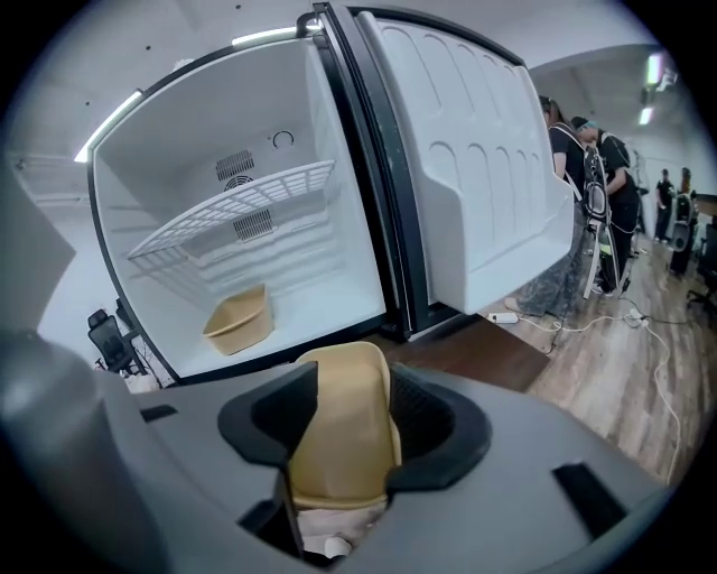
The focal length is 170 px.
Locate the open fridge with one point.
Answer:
[239, 317]

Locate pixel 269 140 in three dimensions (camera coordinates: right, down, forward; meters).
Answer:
(-0.195, -0.321, 0.290)

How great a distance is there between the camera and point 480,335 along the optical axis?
21.2 centimetres

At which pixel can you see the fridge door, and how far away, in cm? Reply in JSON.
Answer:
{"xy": [482, 168], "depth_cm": 16.5}

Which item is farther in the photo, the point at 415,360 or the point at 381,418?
the point at 415,360

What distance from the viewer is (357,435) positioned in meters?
0.129

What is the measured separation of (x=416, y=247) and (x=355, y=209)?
0.287 feet

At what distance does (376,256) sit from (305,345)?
16.5 centimetres

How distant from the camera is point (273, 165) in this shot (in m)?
0.312

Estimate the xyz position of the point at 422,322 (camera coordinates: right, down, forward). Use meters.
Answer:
(0.088, 0.052, 0.209)

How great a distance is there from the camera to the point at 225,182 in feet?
0.961

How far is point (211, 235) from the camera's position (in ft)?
1.051

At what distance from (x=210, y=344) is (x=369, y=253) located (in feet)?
1.111

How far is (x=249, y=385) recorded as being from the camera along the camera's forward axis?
5.8 centimetres

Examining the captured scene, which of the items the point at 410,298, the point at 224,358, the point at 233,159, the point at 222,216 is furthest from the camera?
the point at 233,159

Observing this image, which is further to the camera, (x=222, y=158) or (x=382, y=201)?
(x=222, y=158)

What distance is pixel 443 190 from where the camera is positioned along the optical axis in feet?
0.412

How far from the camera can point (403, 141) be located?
131mm

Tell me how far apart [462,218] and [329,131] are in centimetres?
19.0
